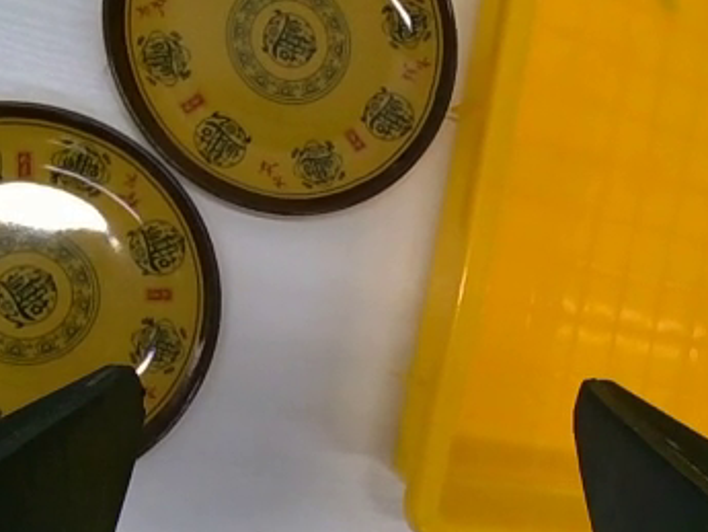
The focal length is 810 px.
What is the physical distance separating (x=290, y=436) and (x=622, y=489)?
0.837ft

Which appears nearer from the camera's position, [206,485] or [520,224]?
[206,485]

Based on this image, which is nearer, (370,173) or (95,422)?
(95,422)

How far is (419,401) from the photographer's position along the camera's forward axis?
345mm

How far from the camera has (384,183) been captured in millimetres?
361

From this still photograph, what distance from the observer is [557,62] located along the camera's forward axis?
398 millimetres

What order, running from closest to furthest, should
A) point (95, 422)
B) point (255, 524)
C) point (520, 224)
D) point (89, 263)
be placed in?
point (95, 422), point (89, 263), point (255, 524), point (520, 224)

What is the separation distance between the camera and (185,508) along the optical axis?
1.128ft

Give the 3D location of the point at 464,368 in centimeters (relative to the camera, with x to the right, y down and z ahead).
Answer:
(4.4, 4.1, 32.1)

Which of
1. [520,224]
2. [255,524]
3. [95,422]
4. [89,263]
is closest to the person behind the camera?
[95,422]

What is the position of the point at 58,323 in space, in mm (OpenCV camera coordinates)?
(-118, 23, 325)

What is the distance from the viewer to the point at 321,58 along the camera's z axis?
1.177 ft

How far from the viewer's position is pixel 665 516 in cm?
9.8

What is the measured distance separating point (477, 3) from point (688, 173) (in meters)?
0.147

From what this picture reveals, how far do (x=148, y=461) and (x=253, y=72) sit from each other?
0.170 meters

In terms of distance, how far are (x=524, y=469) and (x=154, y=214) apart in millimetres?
215

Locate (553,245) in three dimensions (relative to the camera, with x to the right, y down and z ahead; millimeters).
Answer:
(99, -10, 398)

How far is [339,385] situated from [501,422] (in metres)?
0.085

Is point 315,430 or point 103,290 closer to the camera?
point 103,290

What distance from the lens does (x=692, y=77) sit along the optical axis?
1.397 feet

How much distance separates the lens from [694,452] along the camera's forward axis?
9.9 centimetres

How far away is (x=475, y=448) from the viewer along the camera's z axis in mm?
385

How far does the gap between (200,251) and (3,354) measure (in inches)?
3.38
